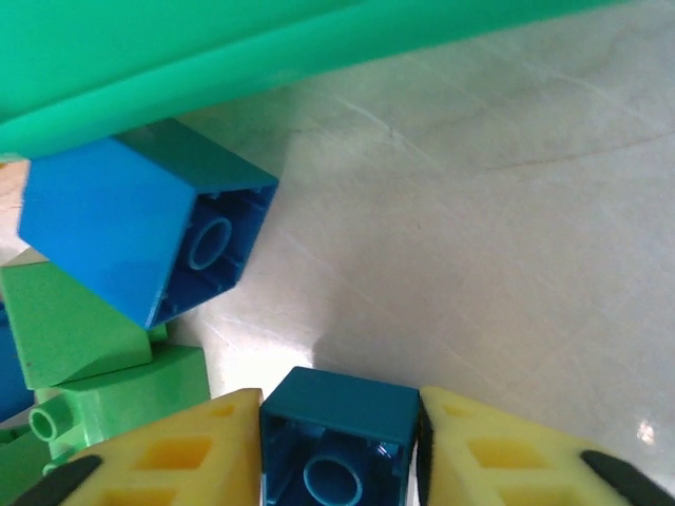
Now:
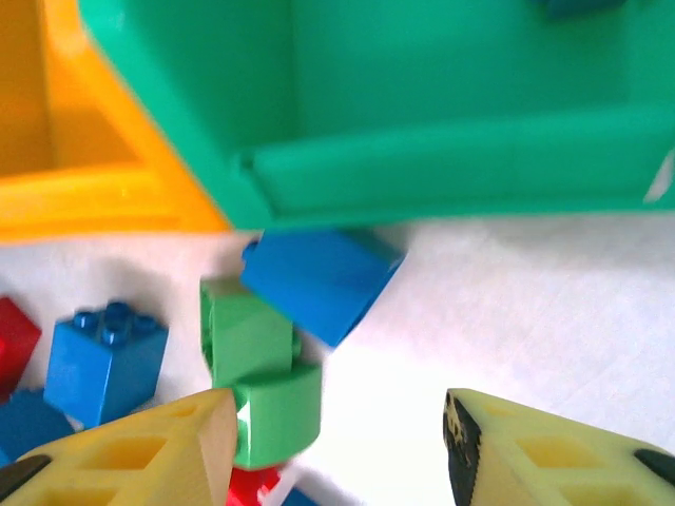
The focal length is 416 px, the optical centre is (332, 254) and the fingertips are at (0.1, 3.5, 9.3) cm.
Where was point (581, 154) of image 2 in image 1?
out of view
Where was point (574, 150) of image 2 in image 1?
out of view
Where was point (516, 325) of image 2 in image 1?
[446, 267]
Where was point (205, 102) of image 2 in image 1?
out of view
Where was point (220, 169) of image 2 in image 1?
out of view
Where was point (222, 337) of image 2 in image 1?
[29, 327]
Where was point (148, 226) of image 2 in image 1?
out of view
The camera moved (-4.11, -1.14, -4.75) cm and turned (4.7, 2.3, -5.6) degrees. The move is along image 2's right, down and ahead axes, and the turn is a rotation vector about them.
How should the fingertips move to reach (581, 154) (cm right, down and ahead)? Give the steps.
Match in image 1: out of view, so can't triangulate
Estimated depth ~ 8.6 cm
Right of the camera = (x - centre x) * depth / focal length = (581 - 332) * 8.6 / 416 = 5.1 cm
Down from the camera = (y - centre y) * depth / focal length = (154 - 254) * 8.6 / 416 = -2.1 cm
Offset = (right, down, depth) - fingertips = (5.1, -2.1, 8.6) - (0.1, 3.5, 9.3) = (5.0, -5.6, -0.7) cm
Between the fingers? no
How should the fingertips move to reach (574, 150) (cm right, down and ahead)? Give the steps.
Match in image 1: out of view, so can't triangulate
Estimated depth ~ 8.5 cm
Right of the camera = (x - centre x) * depth / focal length = (574 - 332) * 8.5 / 416 = 4.9 cm
Down from the camera = (y - centre y) * depth / focal length = (150 - 254) * 8.5 / 416 = -2.1 cm
Offset = (right, down, depth) - fingertips = (4.9, -2.1, 8.5) - (0.1, 3.5, 9.3) = (4.8, -5.6, -0.8) cm
Between the fingers? no
